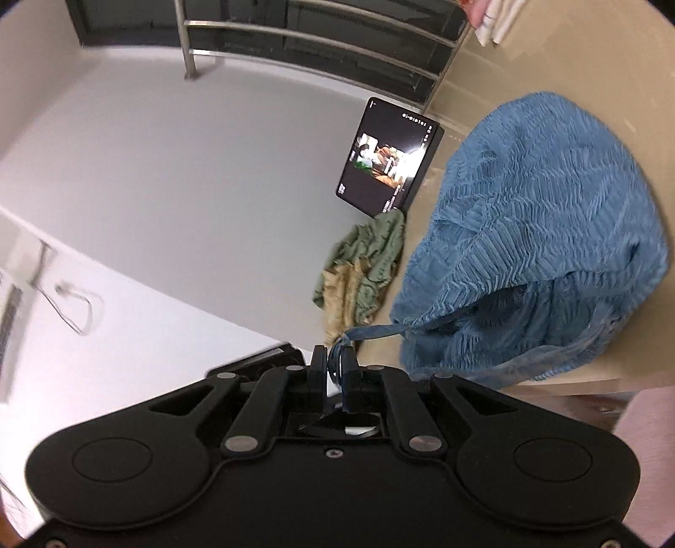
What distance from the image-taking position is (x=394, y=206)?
0.74 metres

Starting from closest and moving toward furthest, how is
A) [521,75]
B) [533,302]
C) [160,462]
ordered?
[160,462] → [533,302] → [521,75]

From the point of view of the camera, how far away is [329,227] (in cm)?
81.5

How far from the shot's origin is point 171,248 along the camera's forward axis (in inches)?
28.80

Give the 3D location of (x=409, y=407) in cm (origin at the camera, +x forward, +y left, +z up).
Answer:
(6.8, -1.8, -3.1)

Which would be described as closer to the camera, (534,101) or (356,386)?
(356,386)

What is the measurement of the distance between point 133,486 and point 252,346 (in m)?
0.70

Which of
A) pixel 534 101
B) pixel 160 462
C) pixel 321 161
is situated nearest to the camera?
pixel 160 462

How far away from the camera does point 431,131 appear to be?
0.62 meters

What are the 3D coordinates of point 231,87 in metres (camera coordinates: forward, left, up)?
(0.920, 0.360, 0.667)

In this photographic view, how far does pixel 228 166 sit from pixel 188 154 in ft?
0.47

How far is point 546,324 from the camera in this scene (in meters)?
0.16

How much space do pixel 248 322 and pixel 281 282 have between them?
4.95 inches

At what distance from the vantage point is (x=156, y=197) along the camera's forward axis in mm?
764

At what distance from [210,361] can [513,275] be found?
0.68 m

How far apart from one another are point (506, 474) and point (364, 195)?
2.536 feet

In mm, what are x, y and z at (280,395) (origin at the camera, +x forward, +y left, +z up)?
(76, 13, -30)

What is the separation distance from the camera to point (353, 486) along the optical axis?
4.5 cm

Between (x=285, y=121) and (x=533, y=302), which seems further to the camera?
(x=285, y=121)

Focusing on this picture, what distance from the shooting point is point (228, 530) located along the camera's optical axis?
0.03 metres

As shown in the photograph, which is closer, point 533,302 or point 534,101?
point 533,302

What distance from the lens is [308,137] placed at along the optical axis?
89.7cm

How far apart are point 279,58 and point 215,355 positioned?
0.93 meters
